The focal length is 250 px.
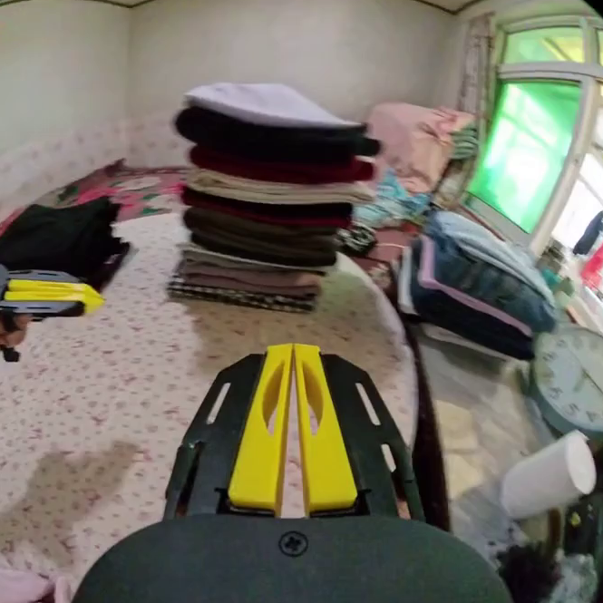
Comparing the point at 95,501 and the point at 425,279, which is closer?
the point at 95,501

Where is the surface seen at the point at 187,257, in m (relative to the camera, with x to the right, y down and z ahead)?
(-0.236, -0.099, 0.499)

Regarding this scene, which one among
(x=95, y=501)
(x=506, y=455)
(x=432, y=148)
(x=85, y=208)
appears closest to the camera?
(x=95, y=501)

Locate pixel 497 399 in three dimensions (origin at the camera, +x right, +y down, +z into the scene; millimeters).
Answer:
(437, 192, 433)

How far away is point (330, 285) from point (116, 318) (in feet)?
1.78

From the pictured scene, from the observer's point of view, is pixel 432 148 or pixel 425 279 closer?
pixel 425 279

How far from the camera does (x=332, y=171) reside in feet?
1.34

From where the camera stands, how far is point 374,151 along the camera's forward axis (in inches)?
16.41

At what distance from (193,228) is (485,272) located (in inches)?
22.02

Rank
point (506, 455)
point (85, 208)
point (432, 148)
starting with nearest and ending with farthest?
point (506, 455) < point (85, 208) < point (432, 148)

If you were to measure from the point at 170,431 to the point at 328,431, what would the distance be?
0.35 metres

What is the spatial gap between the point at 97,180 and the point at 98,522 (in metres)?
2.78

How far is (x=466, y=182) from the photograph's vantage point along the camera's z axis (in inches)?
59.03

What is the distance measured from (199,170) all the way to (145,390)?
388 millimetres

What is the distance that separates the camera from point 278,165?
1.294 feet

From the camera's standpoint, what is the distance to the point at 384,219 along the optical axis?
1.40 m

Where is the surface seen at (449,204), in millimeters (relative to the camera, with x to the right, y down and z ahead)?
(1013, -705, 1558)

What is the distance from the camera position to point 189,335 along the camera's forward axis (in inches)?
18.79

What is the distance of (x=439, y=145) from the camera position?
1408 mm

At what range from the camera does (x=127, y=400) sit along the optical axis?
1.111 ft

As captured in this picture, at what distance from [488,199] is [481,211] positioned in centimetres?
19.2

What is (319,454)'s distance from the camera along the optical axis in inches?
2.49

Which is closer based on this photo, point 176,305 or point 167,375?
point 167,375
